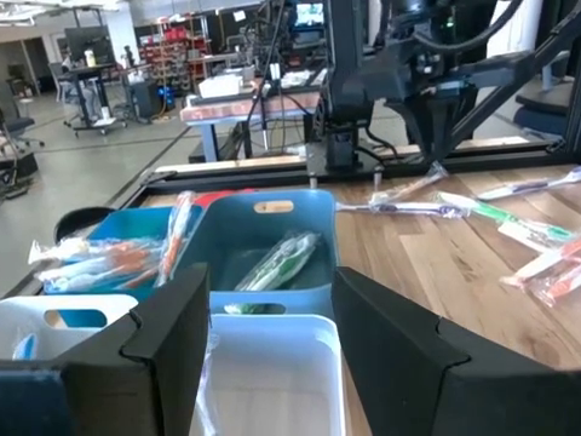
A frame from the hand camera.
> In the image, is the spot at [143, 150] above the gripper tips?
yes
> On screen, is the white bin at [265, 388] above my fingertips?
no
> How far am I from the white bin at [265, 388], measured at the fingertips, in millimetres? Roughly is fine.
224 millimetres
